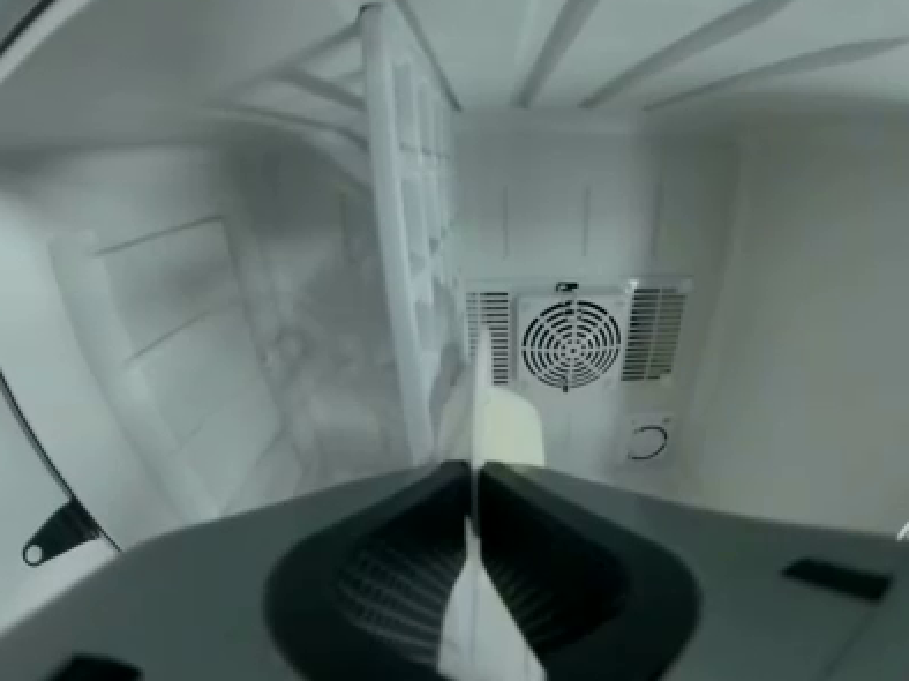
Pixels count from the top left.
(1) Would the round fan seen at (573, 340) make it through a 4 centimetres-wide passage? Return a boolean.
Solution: false
